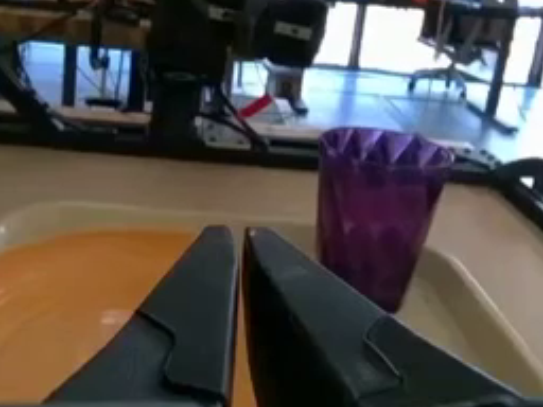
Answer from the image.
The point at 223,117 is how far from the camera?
Seen from the camera, the point at 223,117 lies at a depth of 26.2 inches.
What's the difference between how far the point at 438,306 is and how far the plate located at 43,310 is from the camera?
Taking the plate located at 43,310 as the reference, the point at 438,306 is farther away by 4.2 inches.
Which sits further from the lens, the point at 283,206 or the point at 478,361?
Of the point at 478,361 and the point at 283,206, the one farther from the camera is the point at 283,206.
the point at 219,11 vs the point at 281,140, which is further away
Checking the point at 219,11 against the point at 281,140, the farther from the camera turns out to be the point at 281,140.
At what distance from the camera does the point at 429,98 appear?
The estimated depth of the point at 429,98 from the camera is 118.8 inches.
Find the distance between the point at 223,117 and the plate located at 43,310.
The real-world distance between the point at 223,117 and the plate located at 43,310 is approximately 13.2 inches.
